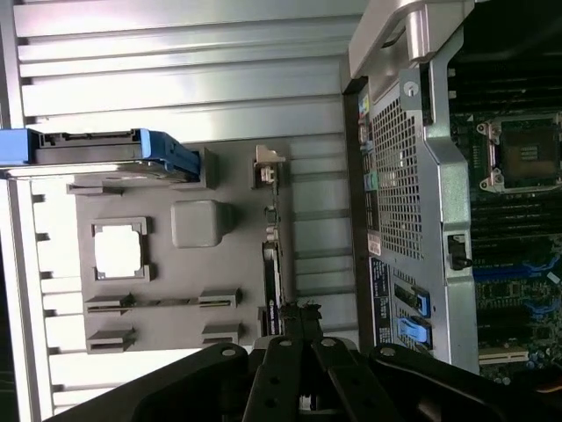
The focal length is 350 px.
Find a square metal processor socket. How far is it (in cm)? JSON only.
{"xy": [119, 255], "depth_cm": 33.6}
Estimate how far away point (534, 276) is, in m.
0.34
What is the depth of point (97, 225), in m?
0.34
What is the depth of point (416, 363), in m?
0.10
